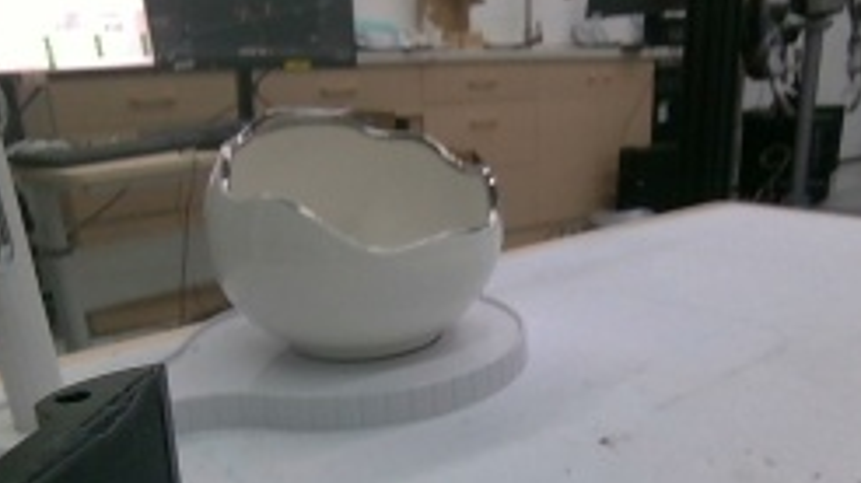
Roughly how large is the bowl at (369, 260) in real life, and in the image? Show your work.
Real size: about 12.1 cm
Edge pixels: (209, 200), (484, 279)
Apparent size = sqrt((484 - 209)^2 + (279 - 200)^2) = 286 px
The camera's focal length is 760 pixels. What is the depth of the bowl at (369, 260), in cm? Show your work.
Distance = focal length * real size / apparent size = 760 * 12.1 / 286 = 32.2 cm
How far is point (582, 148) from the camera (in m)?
3.458
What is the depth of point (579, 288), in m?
0.492
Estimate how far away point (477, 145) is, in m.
3.079
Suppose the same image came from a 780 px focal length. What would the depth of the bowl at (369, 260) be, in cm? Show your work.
Distance = focal length * real size / apparent size = 780 * 12.1 / 286 = 33.0 cm
